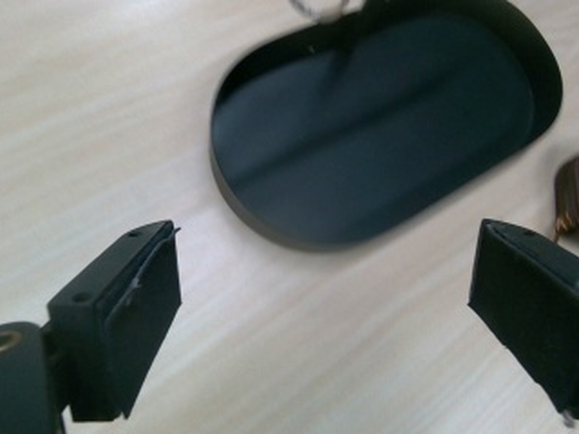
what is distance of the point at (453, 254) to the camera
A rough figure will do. 28 cm from the camera.
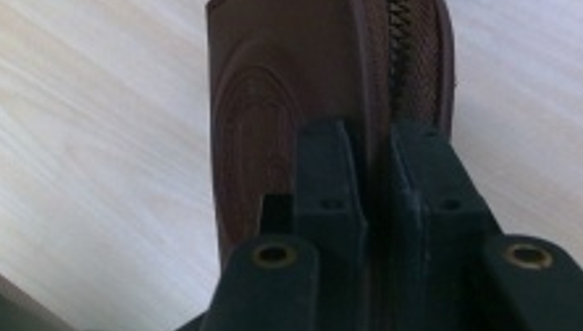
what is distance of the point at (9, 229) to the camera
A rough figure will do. 26 cm from the camera.
